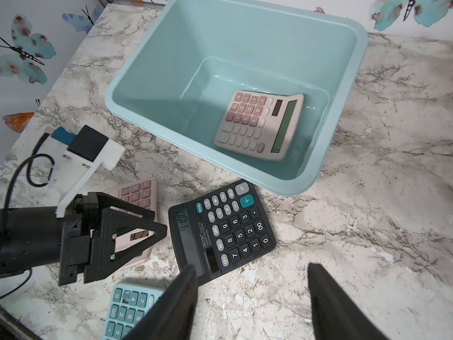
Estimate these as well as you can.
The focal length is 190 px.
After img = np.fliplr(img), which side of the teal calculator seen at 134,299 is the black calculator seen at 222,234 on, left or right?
left
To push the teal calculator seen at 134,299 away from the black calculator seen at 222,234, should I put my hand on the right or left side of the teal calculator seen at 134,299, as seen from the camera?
right
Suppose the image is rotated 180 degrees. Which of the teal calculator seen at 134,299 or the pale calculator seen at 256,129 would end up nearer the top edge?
the teal calculator
